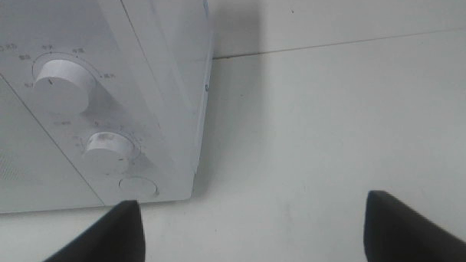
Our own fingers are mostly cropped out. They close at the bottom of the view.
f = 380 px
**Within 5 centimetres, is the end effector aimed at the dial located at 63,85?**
no

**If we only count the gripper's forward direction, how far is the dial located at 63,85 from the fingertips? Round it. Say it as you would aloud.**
fifteen centimetres

